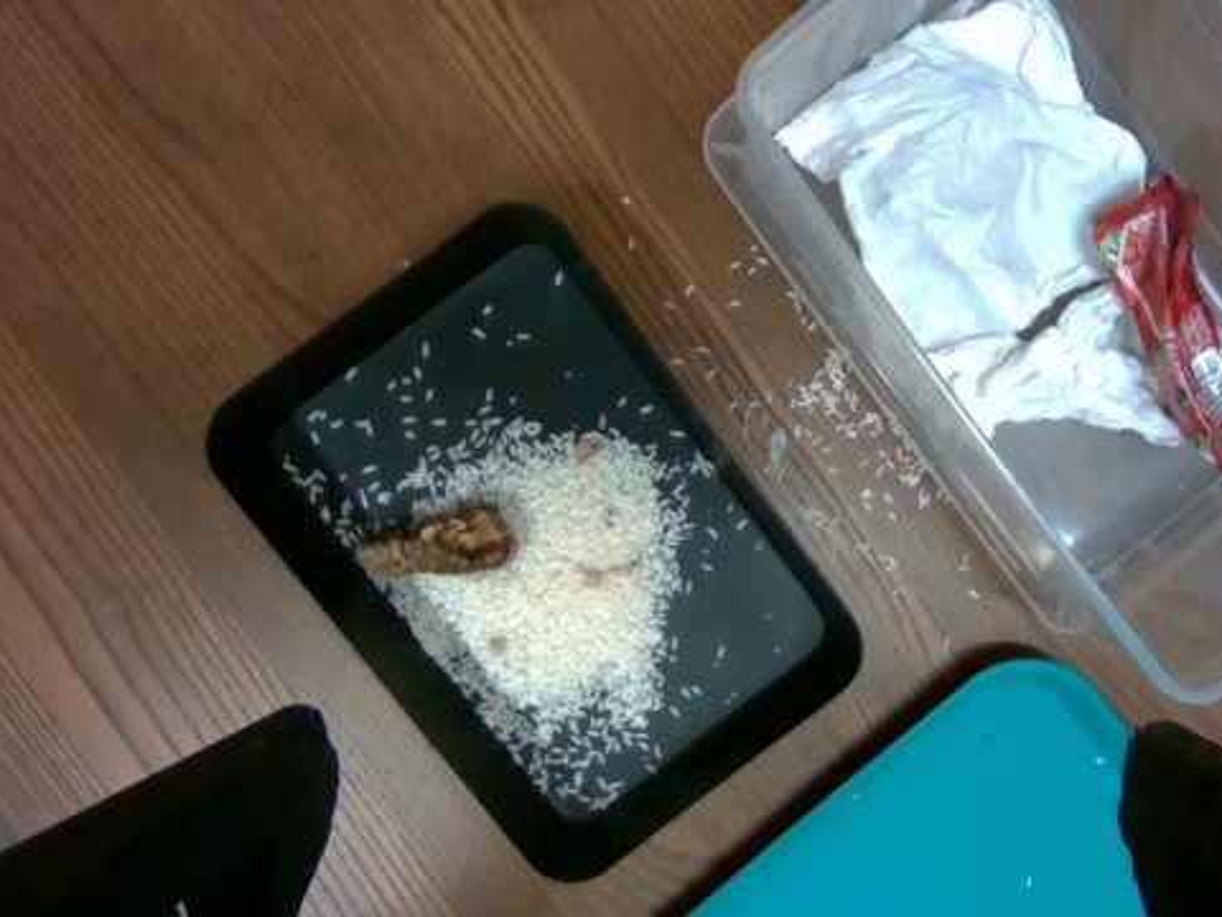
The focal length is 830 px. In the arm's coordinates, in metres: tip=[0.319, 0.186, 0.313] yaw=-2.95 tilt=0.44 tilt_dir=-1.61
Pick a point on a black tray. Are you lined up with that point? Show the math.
Black tray: at (563, 357)
Spot straight below the gripper: (664, 511)
Offset right in the image ≈ -0.049 m
Offset up in the image ≈ 0.074 m
Image right, in the arm's axes = (cos(yaw), sin(yaw)) = (cos(-2.95), sin(-2.95)) = (-0.982, -0.190)
Image up, in the arm's axes = (-sin(yaw), cos(yaw)) = (0.190, -0.982)
Move = offset right × image right + offset up × image up = -0.049 × (-0.982, -0.190) + 0.074 × (0.190, -0.982) = (0.062, -0.063) m
Target = tip + move = (0.319, 0.186) + (0.062, -0.063) = (0.381, 0.123) m
Distance to move = √(0.062² + (-0.063)²) = 0.088 m
Lined up (within 0.02 m)? 0.088 ≥ 0.02, so no
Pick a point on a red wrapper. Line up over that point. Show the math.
Red wrapper: at (1146, 230)
Spot straight below the gripper: (664, 511)
Offset right in the image ≈ 0.220 m
Offset up in the image ≈ 0.135 m
Image right, in the arm's axes = (cos(yaw), sin(yaw)) = (cos(-2.95), sin(-2.95)) = (-0.982, -0.190)
Image up, in the arm's axes = (-sin(yaw), cos(yaw)) = (0.190, -0.982)
Move = offset right × image right + offset up × image up = 0.220 × (-0.982, -0.190) + 0.135 × (0.190, -0.982) = (-0.190, -0.174) m
Target = tip + move = (0.319, 0.186) + (-0.190, -0.174) = (0.129, 0.012) m
Distance to move = √((-0.190)² + (-0.174)²) = 0.258 m
Lined up already (within 0.02 m)? 0.258 ≥ 0.02, so no
